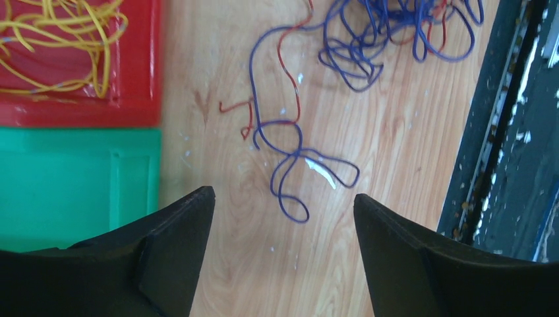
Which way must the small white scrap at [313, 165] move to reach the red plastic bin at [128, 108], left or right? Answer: Left.
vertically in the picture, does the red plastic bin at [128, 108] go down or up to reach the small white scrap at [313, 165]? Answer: Down.
